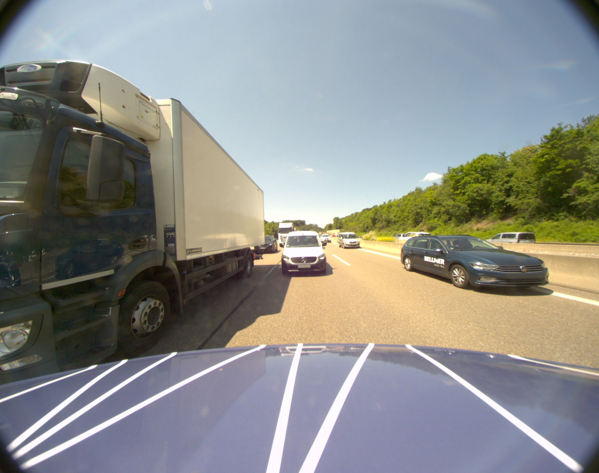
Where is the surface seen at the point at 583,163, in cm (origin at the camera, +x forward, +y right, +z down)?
(2786, 3742, -1001)

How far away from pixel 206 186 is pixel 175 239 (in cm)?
159

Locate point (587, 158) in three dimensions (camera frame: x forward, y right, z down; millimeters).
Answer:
(26225, 35738, -10061)

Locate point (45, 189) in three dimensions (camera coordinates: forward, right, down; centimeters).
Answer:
(293, -356, -68)

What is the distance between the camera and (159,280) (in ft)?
11.6

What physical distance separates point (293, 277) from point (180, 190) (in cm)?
543

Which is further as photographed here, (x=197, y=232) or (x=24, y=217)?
(x=197, y=232)

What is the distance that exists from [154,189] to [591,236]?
129 ft

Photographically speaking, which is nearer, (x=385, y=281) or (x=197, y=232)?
(x=197, y=232)

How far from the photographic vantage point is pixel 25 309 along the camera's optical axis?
5.79ft

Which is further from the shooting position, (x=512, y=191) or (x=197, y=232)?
(x=512, y=191)

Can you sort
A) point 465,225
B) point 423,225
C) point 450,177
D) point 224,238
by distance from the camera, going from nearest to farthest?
1. point 224,238
2. point 465,225
3. point 450,177
4. point 423,225

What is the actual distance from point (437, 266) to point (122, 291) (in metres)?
7.60

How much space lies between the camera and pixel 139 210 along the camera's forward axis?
117 inches

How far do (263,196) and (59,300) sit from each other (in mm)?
9314

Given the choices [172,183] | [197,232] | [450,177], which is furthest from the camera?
[450,177]

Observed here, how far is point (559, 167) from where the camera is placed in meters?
28.6

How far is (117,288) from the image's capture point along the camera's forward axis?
2467 mm

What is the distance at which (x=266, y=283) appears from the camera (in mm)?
7563

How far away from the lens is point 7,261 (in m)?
1.66

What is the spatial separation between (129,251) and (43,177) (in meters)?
1.78

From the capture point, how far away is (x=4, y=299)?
1.65m

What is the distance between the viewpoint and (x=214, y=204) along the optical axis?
5017 millimetres
